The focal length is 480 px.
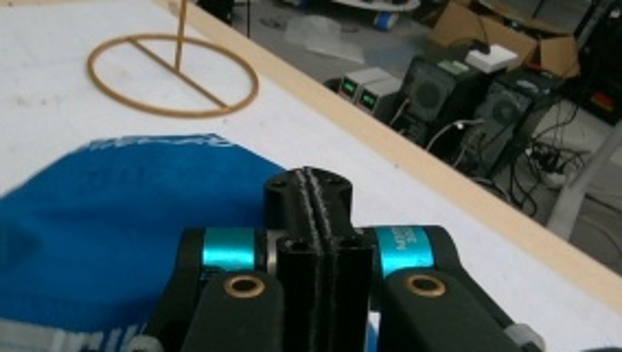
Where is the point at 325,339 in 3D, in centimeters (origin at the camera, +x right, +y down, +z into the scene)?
(0.3, 3.2, 9.2)

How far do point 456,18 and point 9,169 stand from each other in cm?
256.2

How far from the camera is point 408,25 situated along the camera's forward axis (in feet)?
10.238

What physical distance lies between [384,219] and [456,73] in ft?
4.185

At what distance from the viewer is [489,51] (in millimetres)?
1638

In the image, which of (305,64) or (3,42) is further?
(305,64)

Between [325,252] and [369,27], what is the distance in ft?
9.640

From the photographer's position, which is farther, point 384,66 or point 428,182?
point 384,66

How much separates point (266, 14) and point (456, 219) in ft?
8.020

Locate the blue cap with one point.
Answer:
(108, 248)

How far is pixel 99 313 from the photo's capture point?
0.110 metres

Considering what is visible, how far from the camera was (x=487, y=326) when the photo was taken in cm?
6.4

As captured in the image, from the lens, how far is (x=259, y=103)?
1.449ft

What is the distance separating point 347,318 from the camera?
9.1 cm

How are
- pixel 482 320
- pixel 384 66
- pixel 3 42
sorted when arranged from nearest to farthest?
pixel 482 320, pixel 3 42, pixel 384 66

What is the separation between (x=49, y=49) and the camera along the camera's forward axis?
0.422 meters

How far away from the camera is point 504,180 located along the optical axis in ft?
5.968

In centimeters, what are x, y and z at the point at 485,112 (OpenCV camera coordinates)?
(57.0, -21.0, 166.6)
